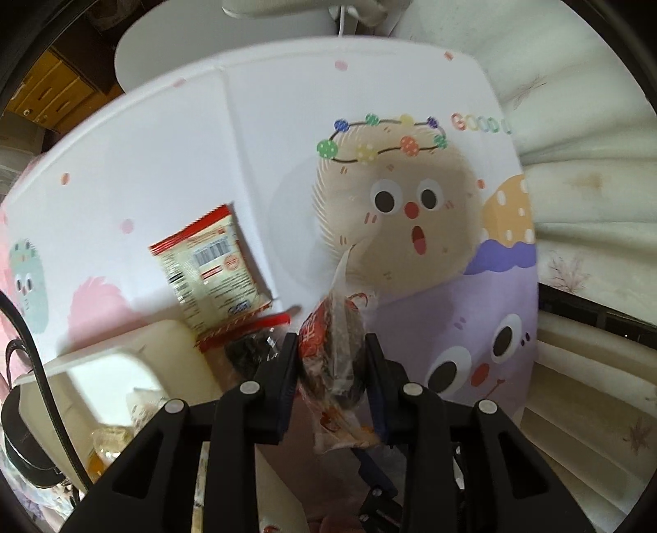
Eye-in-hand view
Operator: The surface at (120, 328) and the surface at (488, 396): distance in cm? Number only.
Robot: 44.0
Operator: The surface at (445, 221) and the surface at (118, 250): distance in cm? Number only.
Robot: 29.4
Operator: The surface at (469, 387) and the surface at (528, 171): distance in cm? Number only.
Robot: 28.9
Operator: What's the distance to the surface at (445, 221) from the camera position in cm? Number only.
Robot: 21.6
Operator: Camera-to-surface at (209, 384) range in cm? Number only.
Robot: 16.4
Operator: Give the depth of the surface at (488, 396) relative to the camera. I need it in cm. Number only.
Robot: 27.0
Operator: i need the depth for the surface at (469, 387)
I need it in cm. Number only.
Robot: 25.6
